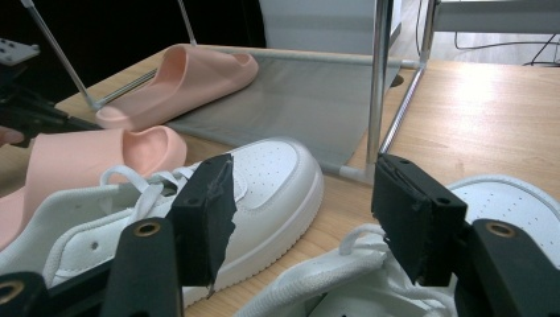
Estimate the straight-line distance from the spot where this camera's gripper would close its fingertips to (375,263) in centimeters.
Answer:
4.8

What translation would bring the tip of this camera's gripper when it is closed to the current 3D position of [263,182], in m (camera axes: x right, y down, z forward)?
(-0.021, 0.012, 0.101)

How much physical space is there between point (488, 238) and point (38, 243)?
0.228 metres

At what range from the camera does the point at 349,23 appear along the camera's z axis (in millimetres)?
1654

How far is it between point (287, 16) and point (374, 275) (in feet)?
6.305

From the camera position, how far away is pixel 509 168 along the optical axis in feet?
0.863

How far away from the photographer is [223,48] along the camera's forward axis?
628mm

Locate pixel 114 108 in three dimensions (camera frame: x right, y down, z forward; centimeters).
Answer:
(-23.4, -7.0, 40.5)

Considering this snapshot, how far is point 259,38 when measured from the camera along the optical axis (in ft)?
6.267

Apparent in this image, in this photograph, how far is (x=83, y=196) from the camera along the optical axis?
0.174 meters

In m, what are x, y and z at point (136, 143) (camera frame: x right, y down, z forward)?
(-0.164, -0.017, 0.330)

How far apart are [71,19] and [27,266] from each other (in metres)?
1.216

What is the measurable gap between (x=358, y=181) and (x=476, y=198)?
0.371ft

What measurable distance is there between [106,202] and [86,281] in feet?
0.464

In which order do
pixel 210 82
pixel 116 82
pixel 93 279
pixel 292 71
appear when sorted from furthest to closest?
pixel 116 82 > pixel 292 71 > pixel 210 82 > pixel 93 279

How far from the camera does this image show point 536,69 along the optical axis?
38.0 cm

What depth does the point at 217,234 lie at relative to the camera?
8.1cm

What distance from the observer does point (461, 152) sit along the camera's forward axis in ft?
0.942

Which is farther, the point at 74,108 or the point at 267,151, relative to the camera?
the point at 74,108

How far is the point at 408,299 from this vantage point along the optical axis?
12.3 cm

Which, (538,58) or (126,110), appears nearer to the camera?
(126,110)

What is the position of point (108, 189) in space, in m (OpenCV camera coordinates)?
(-0.108, 0.020, 0.181)

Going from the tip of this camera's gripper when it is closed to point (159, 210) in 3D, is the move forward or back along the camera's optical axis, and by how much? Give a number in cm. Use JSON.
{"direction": "forward", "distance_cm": 5.3}

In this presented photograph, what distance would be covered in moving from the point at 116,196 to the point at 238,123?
21.9 centimetres

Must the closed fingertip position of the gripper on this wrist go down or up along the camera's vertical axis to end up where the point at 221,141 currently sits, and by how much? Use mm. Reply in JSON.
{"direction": "up", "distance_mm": 27}

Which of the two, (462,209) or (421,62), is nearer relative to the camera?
(462,209)

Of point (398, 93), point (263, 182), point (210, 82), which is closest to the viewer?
point (263, 182)
